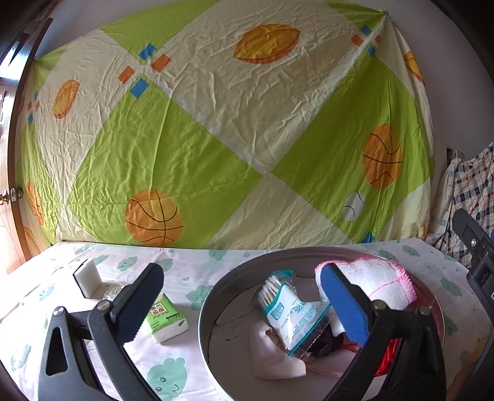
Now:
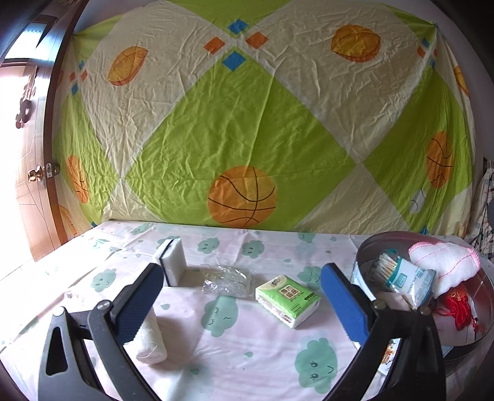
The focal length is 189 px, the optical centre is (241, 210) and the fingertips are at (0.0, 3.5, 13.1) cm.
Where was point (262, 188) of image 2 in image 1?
[166, 208]
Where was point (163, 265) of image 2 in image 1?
[76, 280]
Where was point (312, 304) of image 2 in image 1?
[173, 324]
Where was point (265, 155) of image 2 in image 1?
[164, 177]
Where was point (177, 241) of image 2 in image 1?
[89, 261]
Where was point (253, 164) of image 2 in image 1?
[155, 187]
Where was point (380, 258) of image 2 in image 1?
[266, 281]
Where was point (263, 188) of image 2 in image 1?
[167, 208]
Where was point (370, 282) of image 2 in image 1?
[255, 306]
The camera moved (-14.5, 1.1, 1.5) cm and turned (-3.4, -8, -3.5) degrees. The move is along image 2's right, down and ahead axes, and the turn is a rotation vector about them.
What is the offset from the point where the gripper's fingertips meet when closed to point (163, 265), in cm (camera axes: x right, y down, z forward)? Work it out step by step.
Same point in image 1: (76, 280)
Lens distortion: too large to triangulate
Depth ≈ 23.9 cm
Right of the camera ≈ -10.9 cm
Down from the camera ≈ 7.6 cm
Offset = (right, down, depth) - fingertips = (-10.9, 7.6, 23.9) - (0.0, 3.5, 13.1) = (-10.9, 4.1, 10.8) cm
Is that point where the fingertips would close? no
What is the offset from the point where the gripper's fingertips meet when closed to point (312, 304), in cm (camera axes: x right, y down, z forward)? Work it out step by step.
Same point in image 1: (173, 324)
Lens distortion: too large to triangulate
Depth ≈ 18.8 cm
Right of the camera ≈ 8.2 cm
Down from the camera ≈ 10.9 cm
Offset = (right, down, depth) - fingertips = (8.2, 10.9, 18.8) - (0.0, 3.5, 13.1) = (8.2, 7.4, 5.7) cm
Is that point where the fingertips would close? no
